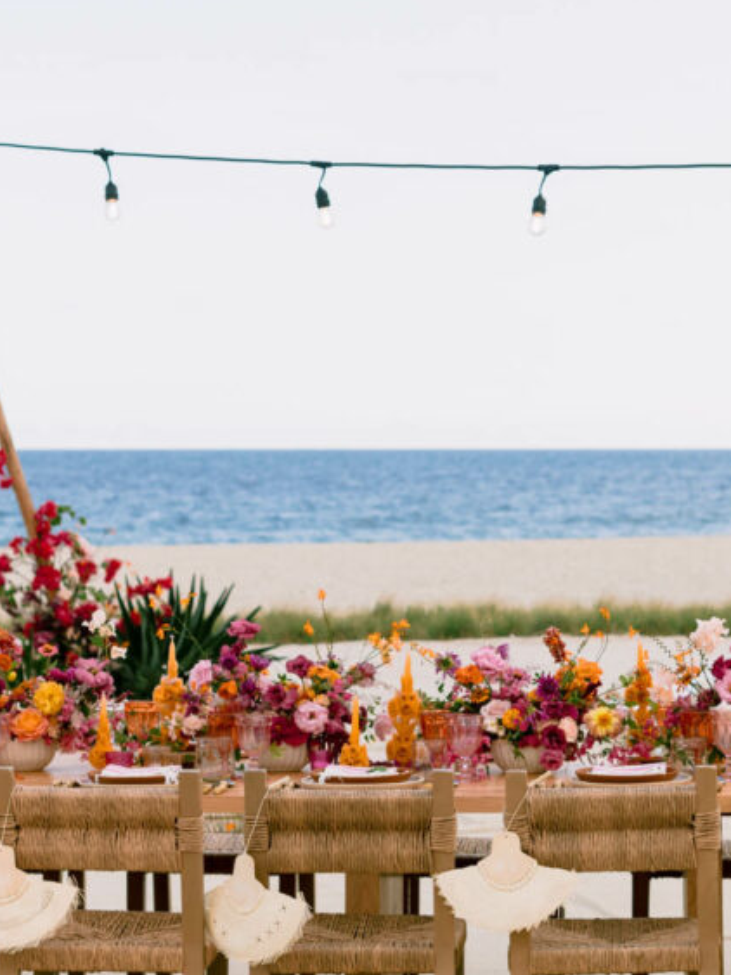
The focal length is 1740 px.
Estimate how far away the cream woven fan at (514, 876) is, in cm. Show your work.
Endpoints: (436, 885), (577, 881)
Actual size ≈ 28.6 cm
Size in the image = sqrt((577 - 436)^2 + (885 - 881)^2) = 141 px
Depth = focal length * actual size / size in the image = 1740 * 28.6 / 141 = 352.9 cm
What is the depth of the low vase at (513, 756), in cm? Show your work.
Endpoints: (490, 752), (542, 755)
Actual size ≈ 12.3 cm
Size in the image = sqrt((542 - 490)^2 + (755 - 752)^2) = 52 px
Depth = focal length * actual size / size in the image = 1740 * 12.3 / 52 = 411.6 cm
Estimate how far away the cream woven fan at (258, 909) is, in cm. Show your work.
Endpoints: (213, 885), (292, 948)
Actual size ≈ 20.8 cm
Size in the image = sqrt((292 - 213)^2 + (948 - 885)^2) = 101 px
Depth = focal length * actual size / size in the image = 1740 * 20.8 / 101 = 358.3 cm
